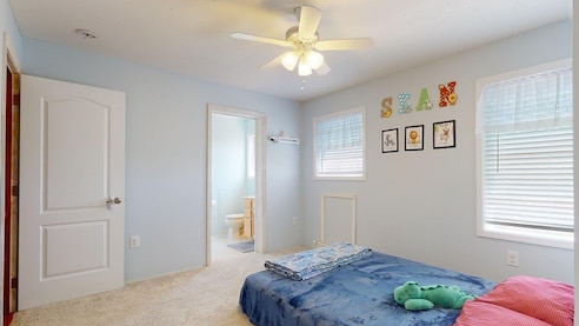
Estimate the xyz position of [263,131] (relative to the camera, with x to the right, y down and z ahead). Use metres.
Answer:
(-0.36, -0.45, 4.37)

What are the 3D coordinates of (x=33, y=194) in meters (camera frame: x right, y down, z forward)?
(-2.16, 0.28, 2.72)

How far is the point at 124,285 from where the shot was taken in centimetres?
312

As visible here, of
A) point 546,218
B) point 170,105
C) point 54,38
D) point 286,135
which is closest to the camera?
point 546,218

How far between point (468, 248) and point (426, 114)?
1.41 meters

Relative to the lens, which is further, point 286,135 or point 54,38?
point 286,135

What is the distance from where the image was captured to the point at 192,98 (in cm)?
372

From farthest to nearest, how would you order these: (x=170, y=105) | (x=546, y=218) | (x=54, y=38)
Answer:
1. (x=170, y=105)
2. (x=54, y=38)
3. (x=546, y=218)

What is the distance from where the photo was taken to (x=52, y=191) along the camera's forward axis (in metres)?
2.80

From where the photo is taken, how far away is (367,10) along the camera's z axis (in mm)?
2172

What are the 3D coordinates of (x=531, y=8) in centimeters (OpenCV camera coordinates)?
(174, -111, 205)

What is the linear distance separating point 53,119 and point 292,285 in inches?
99.9

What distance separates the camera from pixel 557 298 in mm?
1388

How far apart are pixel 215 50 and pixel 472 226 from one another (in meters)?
2.95

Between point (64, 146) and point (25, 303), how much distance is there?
135cm

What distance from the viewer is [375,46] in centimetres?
276

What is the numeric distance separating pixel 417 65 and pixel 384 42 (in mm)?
712

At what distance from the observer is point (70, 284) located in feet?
9.27

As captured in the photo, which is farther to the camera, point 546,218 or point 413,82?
point 413,82

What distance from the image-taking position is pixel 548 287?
4.98 feet

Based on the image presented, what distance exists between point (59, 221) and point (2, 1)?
1.72m

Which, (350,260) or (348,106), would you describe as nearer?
(350,260)

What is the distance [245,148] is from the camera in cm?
640
